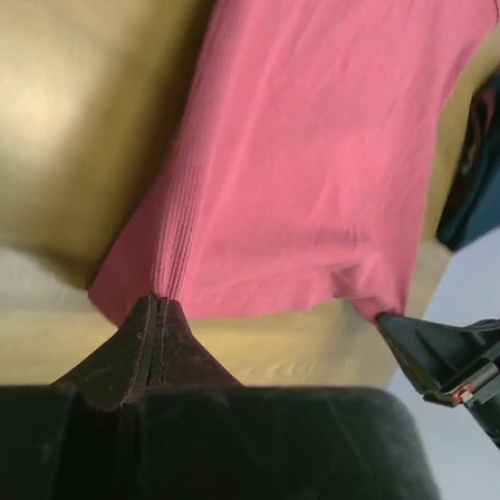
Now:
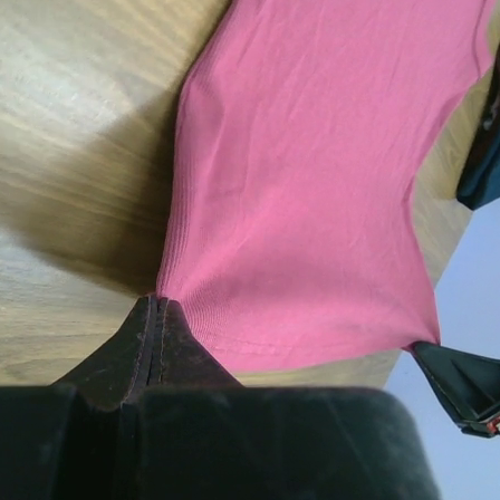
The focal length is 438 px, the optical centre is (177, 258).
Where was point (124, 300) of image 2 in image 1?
hidden
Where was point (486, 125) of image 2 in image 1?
[463, 171]
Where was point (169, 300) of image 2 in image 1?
on the gripper
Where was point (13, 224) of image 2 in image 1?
out of view
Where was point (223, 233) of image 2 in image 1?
hidden
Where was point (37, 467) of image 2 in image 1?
on the gripper
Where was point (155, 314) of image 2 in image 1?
on the gripper
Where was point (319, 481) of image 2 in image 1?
on the gripper
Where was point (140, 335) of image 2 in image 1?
on the gripper
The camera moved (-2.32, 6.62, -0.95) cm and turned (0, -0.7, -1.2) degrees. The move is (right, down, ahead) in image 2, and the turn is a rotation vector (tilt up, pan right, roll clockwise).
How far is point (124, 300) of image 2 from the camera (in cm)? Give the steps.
Match in image 1: hidden, so can't triangulate
Depth by eye ≈ 23.0 cm
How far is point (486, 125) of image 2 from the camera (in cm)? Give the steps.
Match in image 1: (463, 171)
Lens distortion: small
Without the rotation = (463, 171) rotated by (0, 0.7, 1.2) degrees = (472, 176)
Disparity in y = 176 − 125 = 51 px
Pixels from centre = 176 − 258 = -82 px
Depth = (focal length × move down − pixels from centre × move ahead) ÷ disparity = (438 × 6.62 − (-82) × (-0.95)) ÷ 51 = (2899.56 − 77.9) ÷ 51 = 2821.66 ÷ 51 = 55.3 cm
